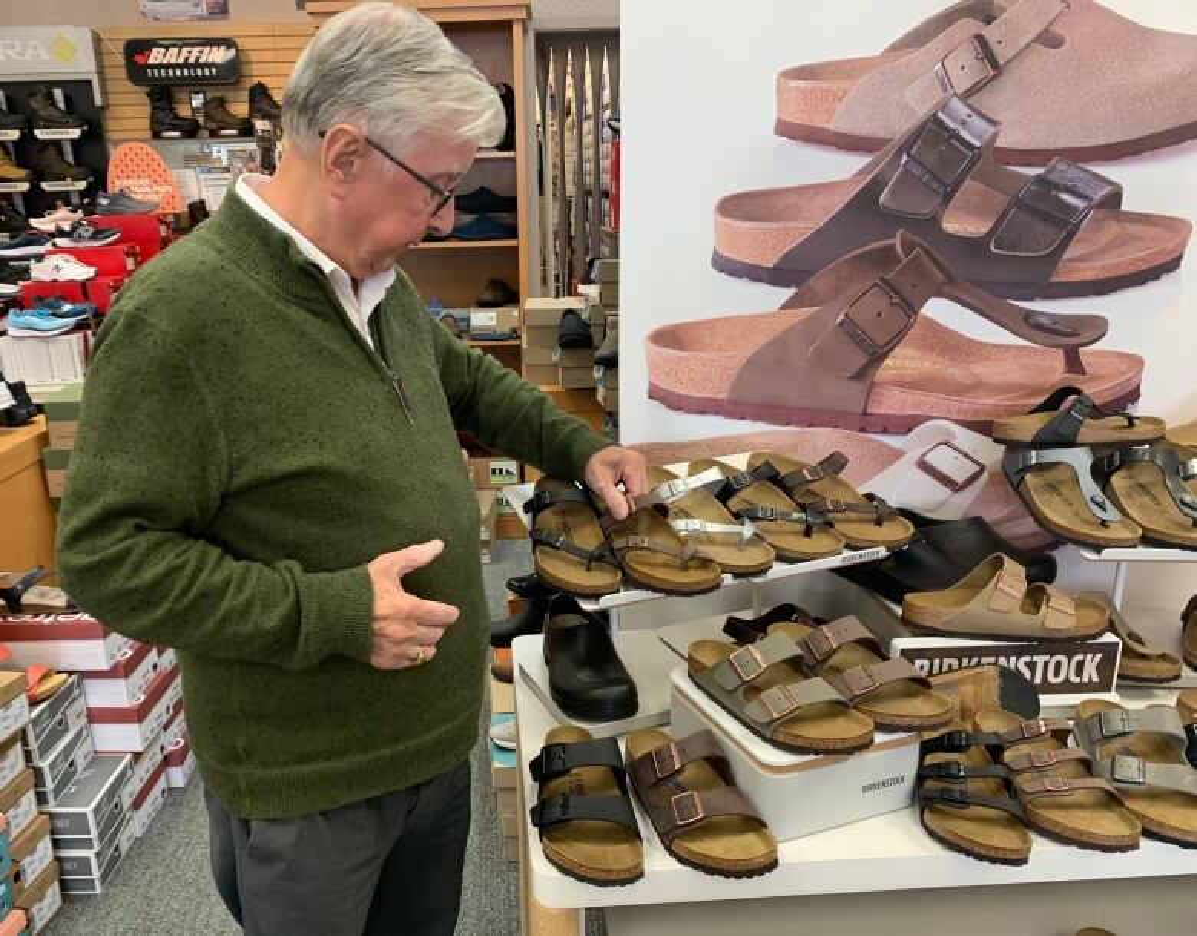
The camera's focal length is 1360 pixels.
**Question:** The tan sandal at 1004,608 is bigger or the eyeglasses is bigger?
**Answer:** Larger one: the tan sandal.

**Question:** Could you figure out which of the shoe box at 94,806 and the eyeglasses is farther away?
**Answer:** The shoe box is the farther one.

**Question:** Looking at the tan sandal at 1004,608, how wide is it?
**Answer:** Approximately 0.10 m.

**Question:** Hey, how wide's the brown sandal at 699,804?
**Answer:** The brown sandal at 699,804: about 0.10 m.

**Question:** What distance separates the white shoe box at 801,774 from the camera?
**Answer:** 1.42 m.

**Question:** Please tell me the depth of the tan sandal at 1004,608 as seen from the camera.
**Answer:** 1.63 m.

